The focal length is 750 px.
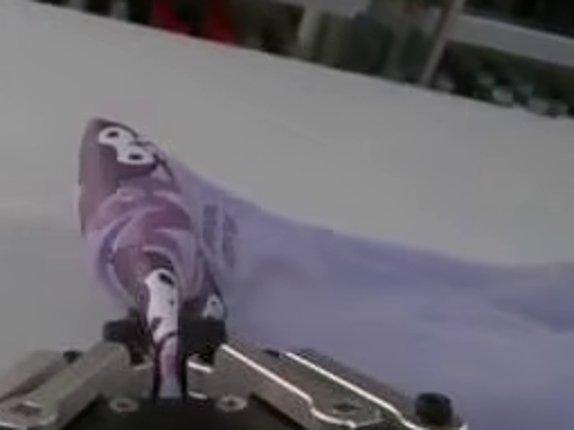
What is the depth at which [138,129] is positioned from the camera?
0.40 meters

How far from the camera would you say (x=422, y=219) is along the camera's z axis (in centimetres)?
42.1

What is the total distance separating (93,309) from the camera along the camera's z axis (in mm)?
277

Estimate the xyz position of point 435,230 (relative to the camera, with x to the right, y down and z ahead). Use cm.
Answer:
(7.4, 0.7, 41.7)

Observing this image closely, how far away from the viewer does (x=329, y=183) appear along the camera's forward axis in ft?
1.38

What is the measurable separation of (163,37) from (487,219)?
0.24 meters

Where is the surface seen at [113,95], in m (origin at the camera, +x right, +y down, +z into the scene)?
(-0.100, -0.069, 0.419)

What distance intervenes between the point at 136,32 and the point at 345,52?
68.1cm

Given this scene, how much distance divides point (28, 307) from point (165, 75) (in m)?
0.24

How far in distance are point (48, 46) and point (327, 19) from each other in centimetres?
85.4

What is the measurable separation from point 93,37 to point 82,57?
0.121 ft

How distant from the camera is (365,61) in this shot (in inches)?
42.42

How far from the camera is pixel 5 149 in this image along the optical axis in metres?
0.34

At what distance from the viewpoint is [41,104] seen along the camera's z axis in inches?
15.13

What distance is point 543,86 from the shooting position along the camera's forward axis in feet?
4.82

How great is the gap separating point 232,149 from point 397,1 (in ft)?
2.28

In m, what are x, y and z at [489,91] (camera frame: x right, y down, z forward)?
(0.322, -0.207, 1.313)

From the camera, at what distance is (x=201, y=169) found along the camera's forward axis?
1.271 ft
